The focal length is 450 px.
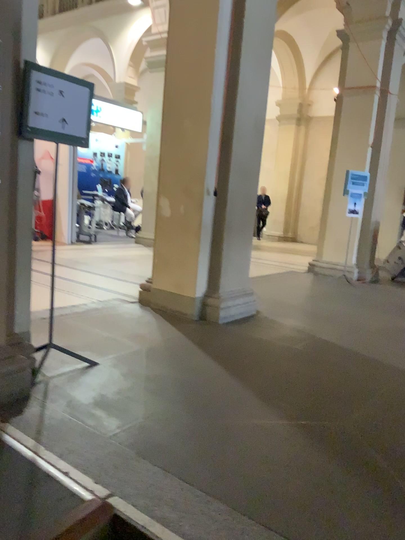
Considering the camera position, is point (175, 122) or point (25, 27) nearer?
point (25, 27)

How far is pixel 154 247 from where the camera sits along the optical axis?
15.2 feet

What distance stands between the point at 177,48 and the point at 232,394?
3.24 metres

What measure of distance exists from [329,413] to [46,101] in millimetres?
2415

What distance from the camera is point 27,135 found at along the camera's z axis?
250cm

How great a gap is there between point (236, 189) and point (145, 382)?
2.23 meters

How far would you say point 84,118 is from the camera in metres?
2.80

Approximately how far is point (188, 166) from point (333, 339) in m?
2.10

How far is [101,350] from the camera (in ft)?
10.8

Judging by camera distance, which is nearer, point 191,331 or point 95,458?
point 95,458

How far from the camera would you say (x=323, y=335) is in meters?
4.17

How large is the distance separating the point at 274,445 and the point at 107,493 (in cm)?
85

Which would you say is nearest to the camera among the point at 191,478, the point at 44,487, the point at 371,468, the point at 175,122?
the point at 44,487

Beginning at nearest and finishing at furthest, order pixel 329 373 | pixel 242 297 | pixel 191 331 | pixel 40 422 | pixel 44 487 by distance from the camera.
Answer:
1. pixel 44 487
2. pixel 40 422
3. pixel 329 373
4. pixel 191 331
5. pixel 242 297

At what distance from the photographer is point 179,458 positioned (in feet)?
6.59

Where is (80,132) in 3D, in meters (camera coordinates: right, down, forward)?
(-0.77, -0.84, 2.79)

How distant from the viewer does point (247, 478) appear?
1.90 meters

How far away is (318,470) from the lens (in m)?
2.01

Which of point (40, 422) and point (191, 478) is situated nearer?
point (191, 478)

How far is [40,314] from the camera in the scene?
3850mm

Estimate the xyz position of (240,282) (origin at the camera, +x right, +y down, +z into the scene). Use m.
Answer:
(0.39, 0.15, 4.66)

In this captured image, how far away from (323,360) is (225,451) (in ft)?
5.29

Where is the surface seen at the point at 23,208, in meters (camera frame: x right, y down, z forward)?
(-1.05, -0.35, 2.60)
